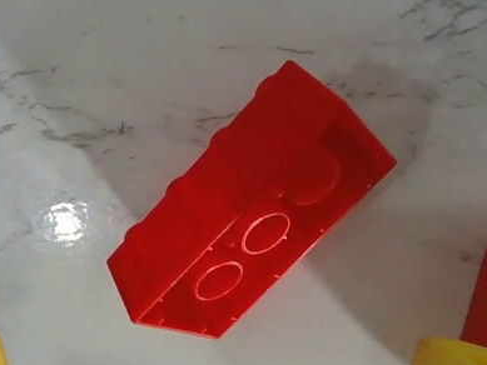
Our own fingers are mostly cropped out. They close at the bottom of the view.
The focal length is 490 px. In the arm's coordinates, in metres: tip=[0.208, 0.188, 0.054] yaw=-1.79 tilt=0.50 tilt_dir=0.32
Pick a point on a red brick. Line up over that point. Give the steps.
Red brick: pixel (257, 201)
Going straight down, the gripper lands at: (242, 317)
Offset right in the picture ≈ 0.008 m
Offset up in the picture ≈ 0.030 m
Picture right, in the arm's axes = (cos(yaw), sin(yaw)) = (cos(-1.79), sin(-1.79)) = (-0.217, -0.976)
Picture up, in the arm's axes = (-sin(yaw), cos(yaw)) = (0.976, -0.217)
Move = offset right × picture right + offset up × picture up = 0.008 × (-0.217, -0.976) + 0.030 × (0.976, -0.217) = (0.028, -0.014) m
Target = tip + move = (0.208, 0.188) + (0.028, -0.014) = (0.236, 0.174) m
Distance to move = √(0.028² + (-0.014)²) = 0.031 m
Lined up to begin with (within 0.02 m)? 0.031 ≥ 0.02, so no
